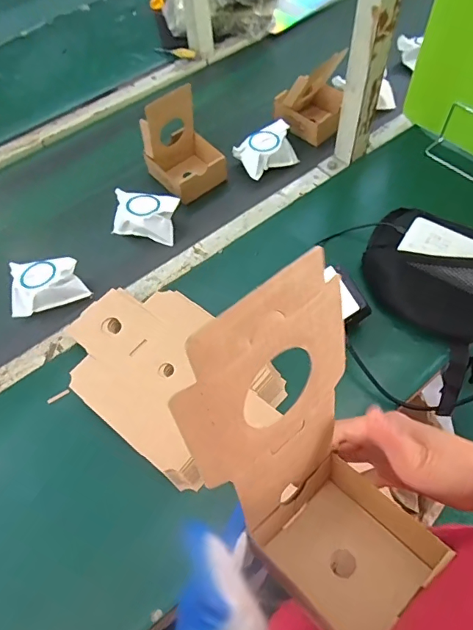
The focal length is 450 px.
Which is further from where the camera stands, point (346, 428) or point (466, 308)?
point (466, 308)

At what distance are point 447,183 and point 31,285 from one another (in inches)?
27.56

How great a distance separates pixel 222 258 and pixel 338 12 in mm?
780

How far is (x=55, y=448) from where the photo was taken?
0.563 m

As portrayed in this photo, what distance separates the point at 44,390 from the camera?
1.995 ft

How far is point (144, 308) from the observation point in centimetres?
64.0

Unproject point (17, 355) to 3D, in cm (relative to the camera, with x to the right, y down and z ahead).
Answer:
(-32.0, 6.0, 66.1)

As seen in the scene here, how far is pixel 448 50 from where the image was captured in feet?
1.918

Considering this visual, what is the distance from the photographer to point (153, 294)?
0.668m

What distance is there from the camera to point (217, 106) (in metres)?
0.956

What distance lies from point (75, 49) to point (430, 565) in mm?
1249

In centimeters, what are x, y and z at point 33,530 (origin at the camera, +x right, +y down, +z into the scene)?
(-22.8, 24.2, 50.8)

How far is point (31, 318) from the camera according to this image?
0.687 metres

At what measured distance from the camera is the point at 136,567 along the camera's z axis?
48.9cm

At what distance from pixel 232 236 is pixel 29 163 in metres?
0.467

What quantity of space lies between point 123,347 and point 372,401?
13.33 inches

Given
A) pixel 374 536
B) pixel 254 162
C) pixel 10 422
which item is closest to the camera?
pixel 374 536

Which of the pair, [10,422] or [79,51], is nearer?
[10,422]

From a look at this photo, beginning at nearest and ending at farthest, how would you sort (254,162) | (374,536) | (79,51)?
(374,536) → (254,162) → (79,51)

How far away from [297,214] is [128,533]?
53.7 centimetres

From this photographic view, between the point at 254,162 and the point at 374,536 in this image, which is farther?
the point at 254,162

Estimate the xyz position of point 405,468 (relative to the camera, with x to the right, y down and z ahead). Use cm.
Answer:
(12.7, 11.6, 34.0)

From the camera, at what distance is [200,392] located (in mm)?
217
